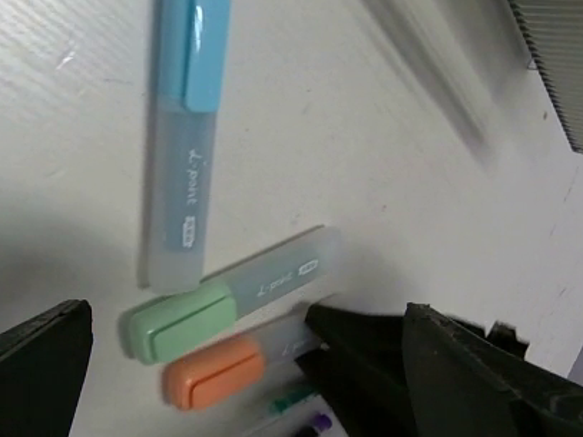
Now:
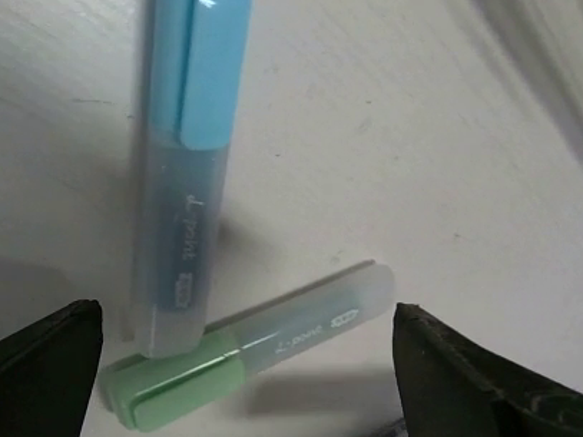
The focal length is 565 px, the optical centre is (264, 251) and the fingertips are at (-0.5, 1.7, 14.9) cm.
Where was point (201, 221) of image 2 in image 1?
[200, 171]
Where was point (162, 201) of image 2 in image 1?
[170, 156]
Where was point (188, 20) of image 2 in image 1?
[188, 18]
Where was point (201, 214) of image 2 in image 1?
[200, 165]
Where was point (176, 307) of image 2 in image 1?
[184, 246]
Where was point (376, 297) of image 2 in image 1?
[329, 250]
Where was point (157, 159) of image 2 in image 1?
[166, 123]
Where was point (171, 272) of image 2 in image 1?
[179, 216]
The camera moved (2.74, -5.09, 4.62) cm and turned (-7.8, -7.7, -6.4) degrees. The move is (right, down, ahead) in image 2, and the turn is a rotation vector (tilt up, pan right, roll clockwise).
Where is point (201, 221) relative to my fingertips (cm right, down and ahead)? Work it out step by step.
In image 1: (200, 171)
Lens distortion: small
Corrected for the turn = (200, 171) rotated by (7.8, 7.7, 6.4) degrees = (289, 89)
Shift in y = 89 - 221 = -132 px
Pixels from centre = 89 - 251 = -162 px
Depth = (focal length · move down - pixels from centre · move ahead) / shift = (565 · (-5.09) - (-162) · 4.62) / (-132) = (-2875.85 - (-748.44)) / (-132) = -2127.41 / (-132) = 16.1 cm
Right of the camera = (x - centre x) · depth / focal length = (201 - 264) · 16.1 / 565 = -1.8 cm
Down from the camera = (y - centre y) · depth / focal length = (221 - 251) · 16.1 / 565 = -0.9 cm
Offset = (right, down, depth) - fingertips = (-1.8, -0.9, 16.1) - (-0.5, 1.7, 14.9) = (-1.3, -2.6, 1.2) cm
Between the fingers? no
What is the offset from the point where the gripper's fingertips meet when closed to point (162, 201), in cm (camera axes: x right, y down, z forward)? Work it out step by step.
In image 1: (170, 156)
Lens distortion: small
Corrected for the turn = (170, 156) rotated by (7.8, 7.7, 6.4) degrees = (261, 70)
Shift in y = 70 - 201 = -131 px
Pixels from centre = 70 - 251 = -181 px
Depth = (focal length · move down - pixels from centre · move ahead) / shift = (565 · (-5.09) - (-181) · 4.62) / (-131) = (-2875.85 - (-836.22)) / (-131) = -2039.63 / (-131) = 15.6 cm
Right of the camera = (x - centre x) · depth / focal length = (162 - 264) · 15.6 / 565 = -2.8 cm
Down from the camera = (y - centre y) · depth / focal length = (201 - 251) · 15.6 / 565 = -1.4 cm
Offset = (right, down, depth) - fingertips = (-2.8, -1.4, 15.6) - (-0.5, 1.7, 14.9) = (-2.3, -3.1, 0.7) cm
Between the fingers? no
